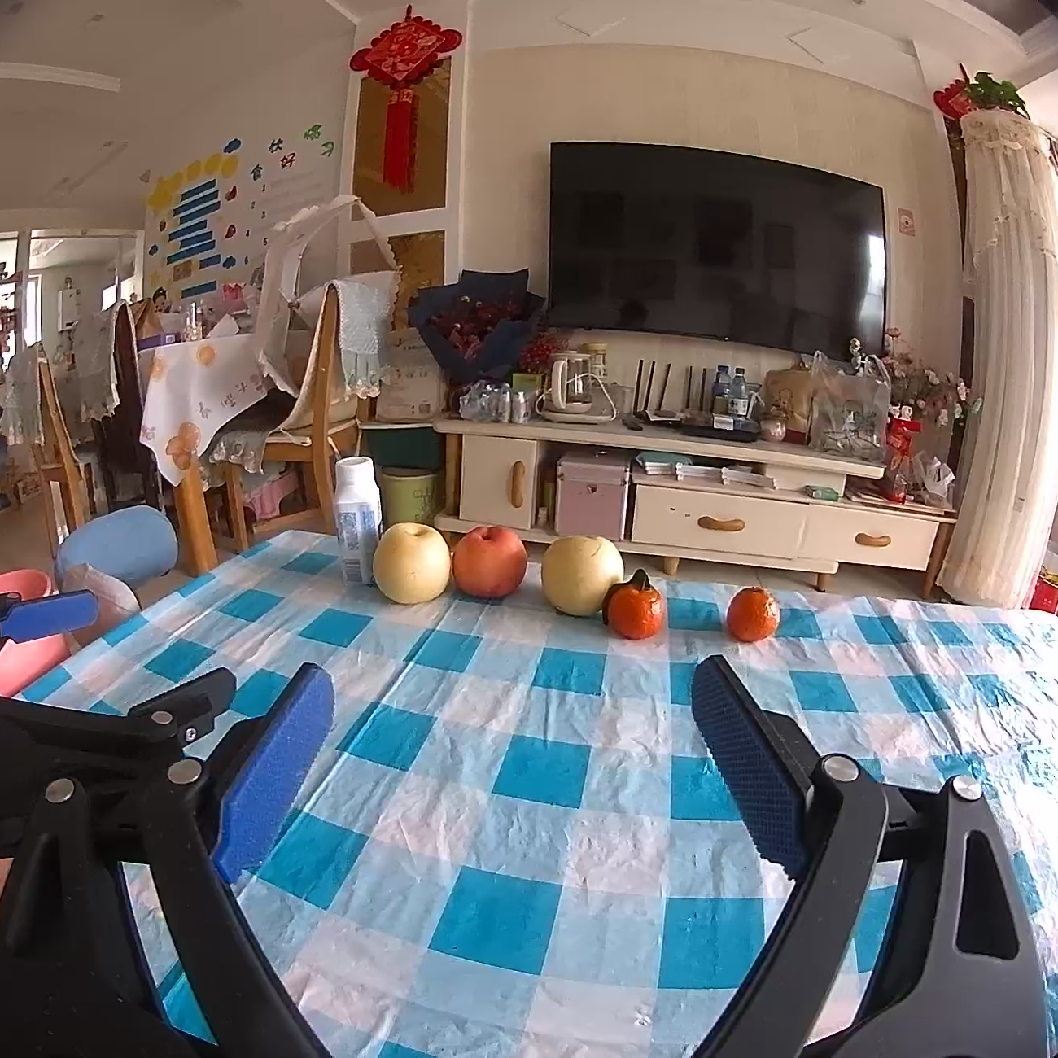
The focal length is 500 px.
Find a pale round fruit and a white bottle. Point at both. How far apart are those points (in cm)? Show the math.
Pale round fruit: pixel (579, 567), depth ≈ 45.3 cm
White bottle: pixel (357, 504), depth ≈ 49.1 cm
Gap in the image plane ≈ 22.7 cm
Depth gap = 49.1 − 45.3 = 3.8 cm
Total distance = √(gap in the image plane² + depth gap²) = √(22.7² + 3.8²) = 23.0 cm
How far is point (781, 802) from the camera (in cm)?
6.8
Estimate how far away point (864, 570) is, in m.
1.45
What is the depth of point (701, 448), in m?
1.38
